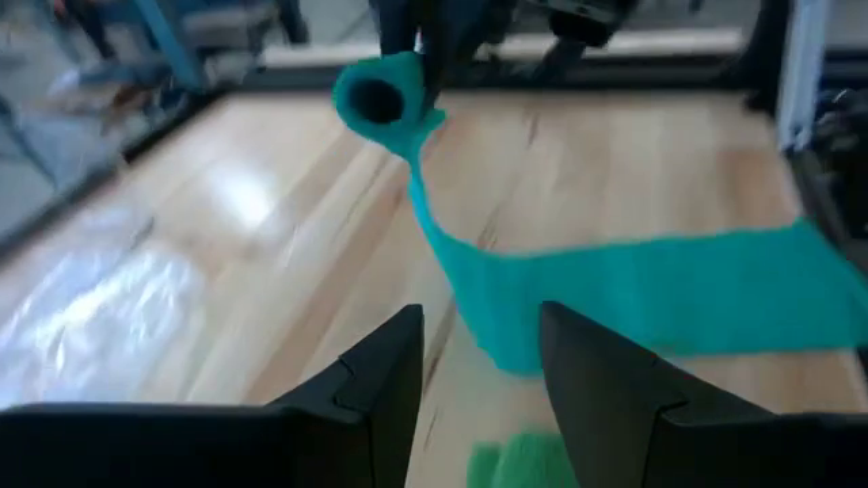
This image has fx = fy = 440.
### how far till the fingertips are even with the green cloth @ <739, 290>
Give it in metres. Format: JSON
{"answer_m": 0.167}

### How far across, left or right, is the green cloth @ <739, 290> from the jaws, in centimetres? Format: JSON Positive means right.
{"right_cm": 19.1}

